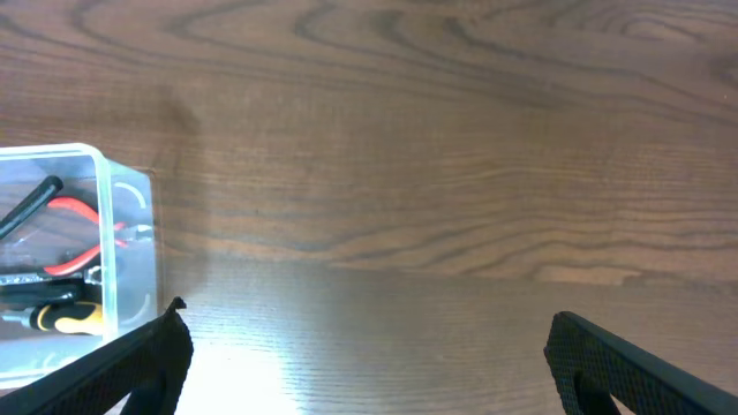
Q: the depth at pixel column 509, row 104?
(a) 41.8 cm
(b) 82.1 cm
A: a
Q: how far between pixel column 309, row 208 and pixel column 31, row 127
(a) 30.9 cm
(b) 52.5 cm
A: a
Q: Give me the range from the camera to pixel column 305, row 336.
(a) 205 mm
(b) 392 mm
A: b
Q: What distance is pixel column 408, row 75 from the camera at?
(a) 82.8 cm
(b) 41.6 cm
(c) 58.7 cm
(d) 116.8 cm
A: b
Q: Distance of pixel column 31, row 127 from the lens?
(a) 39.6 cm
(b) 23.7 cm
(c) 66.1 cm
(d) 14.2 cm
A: a
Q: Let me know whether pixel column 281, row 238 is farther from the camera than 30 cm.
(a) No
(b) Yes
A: b
